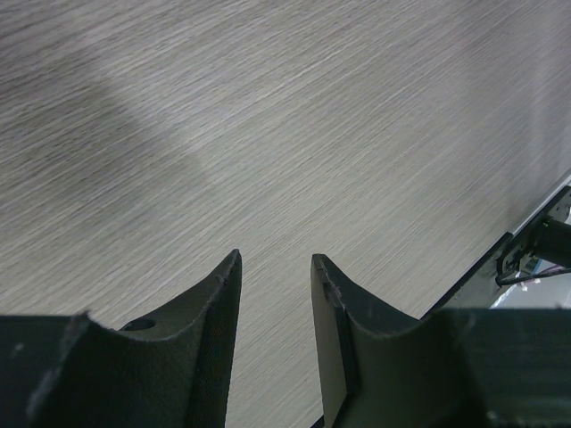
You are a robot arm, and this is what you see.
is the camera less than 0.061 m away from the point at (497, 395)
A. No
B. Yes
B
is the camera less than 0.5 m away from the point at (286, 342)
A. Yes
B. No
A
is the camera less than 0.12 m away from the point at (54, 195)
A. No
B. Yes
A
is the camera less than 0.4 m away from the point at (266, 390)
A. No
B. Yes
B
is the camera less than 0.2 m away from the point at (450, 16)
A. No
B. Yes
A
